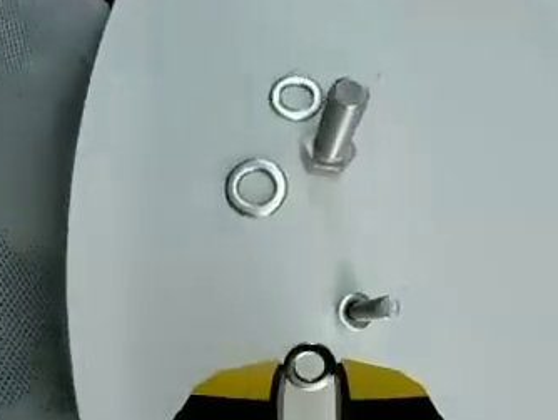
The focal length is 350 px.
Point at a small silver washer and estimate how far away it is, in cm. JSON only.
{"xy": [254, 166], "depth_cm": 21.2}
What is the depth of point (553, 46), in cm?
28.8
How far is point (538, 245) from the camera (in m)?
0.213
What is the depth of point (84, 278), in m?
0.184
